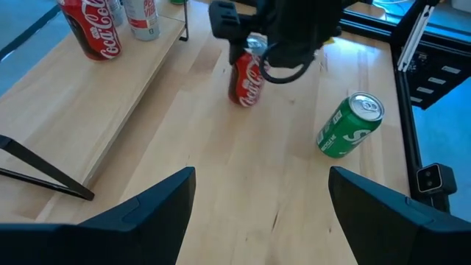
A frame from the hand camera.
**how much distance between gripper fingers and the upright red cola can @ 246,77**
roughly 32.2 cm

